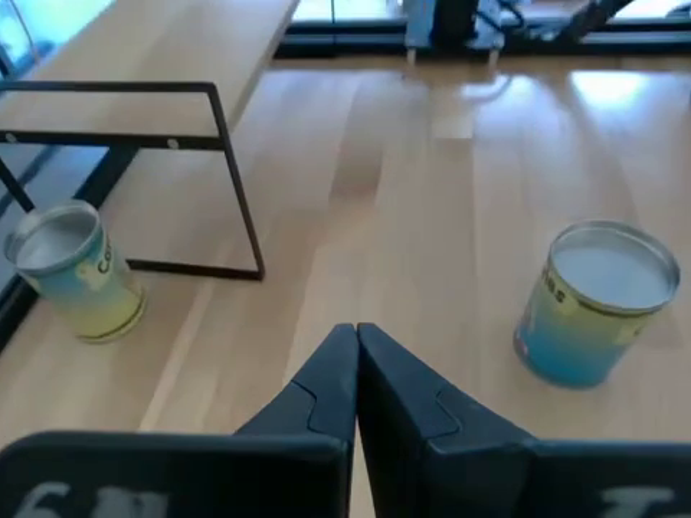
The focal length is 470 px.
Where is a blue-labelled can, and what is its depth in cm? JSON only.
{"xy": [608, 282], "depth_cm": 26.2}
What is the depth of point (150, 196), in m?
0.500
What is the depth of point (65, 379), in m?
0.362
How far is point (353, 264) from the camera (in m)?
0.411
